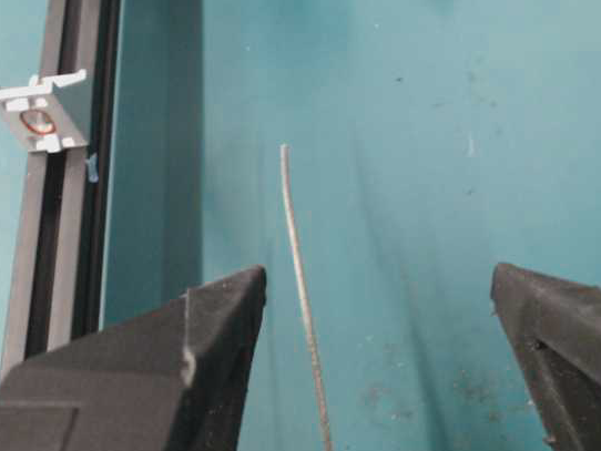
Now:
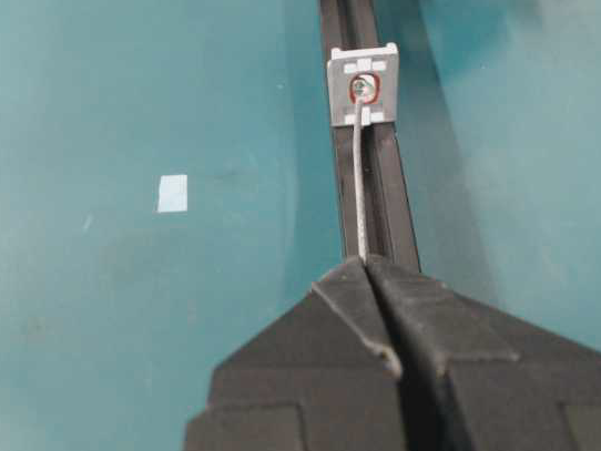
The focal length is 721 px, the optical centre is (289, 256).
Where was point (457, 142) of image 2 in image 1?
[203, 137]
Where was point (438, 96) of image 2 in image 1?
[196, 83]
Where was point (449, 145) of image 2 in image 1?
[195, 141]
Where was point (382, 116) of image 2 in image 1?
[72, 142]
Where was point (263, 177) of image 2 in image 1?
[10, 181]
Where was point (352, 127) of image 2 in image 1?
[45, 153]
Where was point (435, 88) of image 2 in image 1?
[195, 72]
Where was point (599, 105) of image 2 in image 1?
[353, 92]
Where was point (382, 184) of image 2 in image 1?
[61, 219]
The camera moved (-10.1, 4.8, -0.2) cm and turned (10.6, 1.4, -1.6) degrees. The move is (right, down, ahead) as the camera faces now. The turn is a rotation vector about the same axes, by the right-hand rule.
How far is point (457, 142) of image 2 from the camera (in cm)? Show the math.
In image 1: (203, 137)
Lens distortion: small
With the camera's turn undone = (203, 137) rotated by (-10.6, -1.4, 1.6) degrees = (188, 269)
Shift in x = 188 - 457 = -269 px
Pixels from centre = 188 - 289 = -101 px
Depth = (focal length * move right - pixels from centre * move ahead) / shift = (721 * (-10.1) - (-101) * (-0.2)) / (-269) = (-7282.1 - 20.2) / (-269) = -7302.3 / (-269) = 27.1 cm
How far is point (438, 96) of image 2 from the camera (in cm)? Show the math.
In image 1: (196, 83)
Lens distortion: small
With the camera's turn undone = (196, 83) rotated by (-10.6, -1.4, 1.6) degrees = (184, 217)
Shift in x = 184 - 438 = -254 px
Pixels from centre = 184 - 289 = -105 px
Depth = (focal length * move right - pixels from centre * move ahead) / shift = (721 * (-10.1) - (-105) * (-0.2)) / (-254) = (-7282.1 - 21) / (-254) = -7303.1 / (-254) = 28.8 cm
